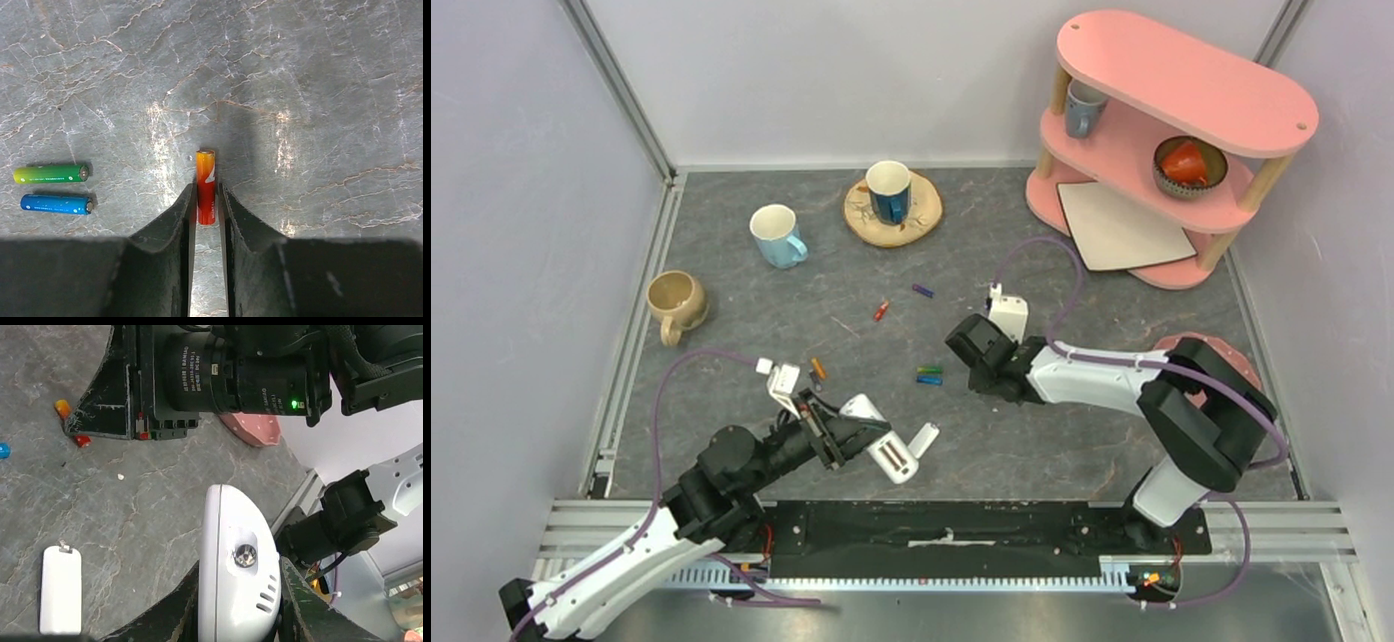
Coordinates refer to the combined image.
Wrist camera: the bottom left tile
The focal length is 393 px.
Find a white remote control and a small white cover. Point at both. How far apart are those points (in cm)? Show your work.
White remote control: at (237, 577), depth ≈ 8.6 cm
Small white cover: at (62, 588), depth ≈ 25.9 cm
Difference across the image ≈ 12.7 cm
Depth difference = 25.9 - 8.6 = 17.3 cm
Distance = √(difference across the image² + depth difference²) = √(12.7² + 17.3²) = 21.5 cm
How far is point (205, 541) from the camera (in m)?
0.090
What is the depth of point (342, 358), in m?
0.242
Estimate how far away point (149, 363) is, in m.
0.265
